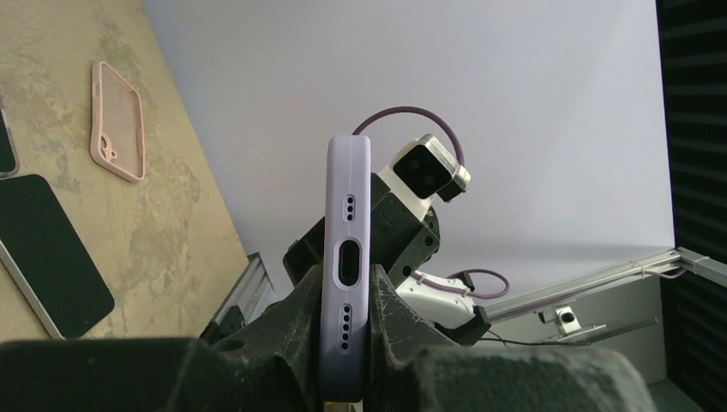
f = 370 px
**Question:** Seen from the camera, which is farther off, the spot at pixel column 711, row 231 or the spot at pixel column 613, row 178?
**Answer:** spot at pixel column 711, row 231

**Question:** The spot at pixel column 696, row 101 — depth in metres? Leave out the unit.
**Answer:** 1.950

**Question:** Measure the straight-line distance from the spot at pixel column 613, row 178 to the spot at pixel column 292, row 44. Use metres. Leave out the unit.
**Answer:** 0.726

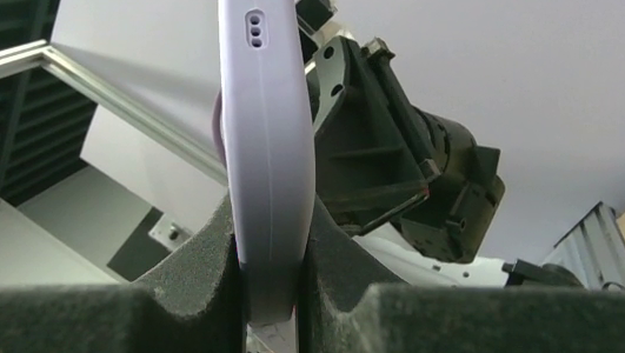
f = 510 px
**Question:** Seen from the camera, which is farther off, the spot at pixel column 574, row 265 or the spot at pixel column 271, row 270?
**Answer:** spot at pixel column 574, row 265

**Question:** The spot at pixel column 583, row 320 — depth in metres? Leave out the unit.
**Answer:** 0.036

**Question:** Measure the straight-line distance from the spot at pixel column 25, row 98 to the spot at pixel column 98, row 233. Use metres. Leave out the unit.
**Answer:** 1.053

